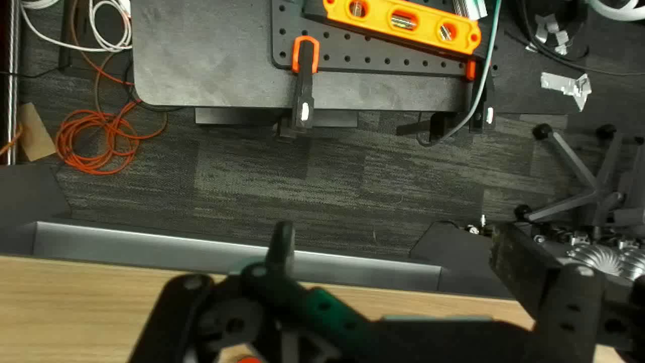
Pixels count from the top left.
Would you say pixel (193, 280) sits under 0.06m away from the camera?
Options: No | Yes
No
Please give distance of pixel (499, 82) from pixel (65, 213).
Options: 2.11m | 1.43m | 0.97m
1.43m
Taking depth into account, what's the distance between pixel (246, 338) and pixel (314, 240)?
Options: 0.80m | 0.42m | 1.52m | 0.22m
1.52m
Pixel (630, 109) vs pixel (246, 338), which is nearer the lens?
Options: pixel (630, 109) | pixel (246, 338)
pixel (246, 338)
